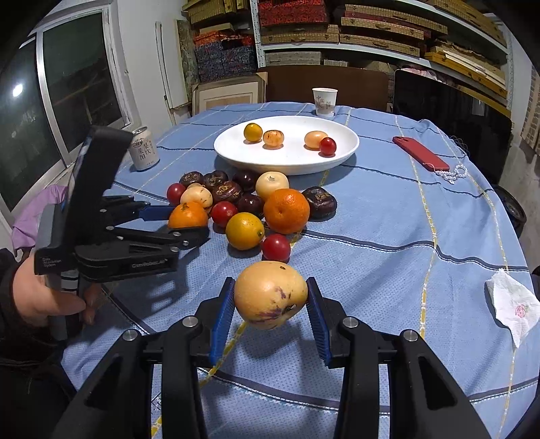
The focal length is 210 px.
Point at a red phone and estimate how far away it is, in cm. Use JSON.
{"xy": [432, 162], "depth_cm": 30.9}
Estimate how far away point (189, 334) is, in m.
0.069
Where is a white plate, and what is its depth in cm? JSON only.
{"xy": [291, 151], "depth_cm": 34.6}
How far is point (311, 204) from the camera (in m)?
0.226
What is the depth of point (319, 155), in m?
0.329
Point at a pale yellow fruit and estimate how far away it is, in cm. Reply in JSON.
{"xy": [270, 291], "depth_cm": 10.2}
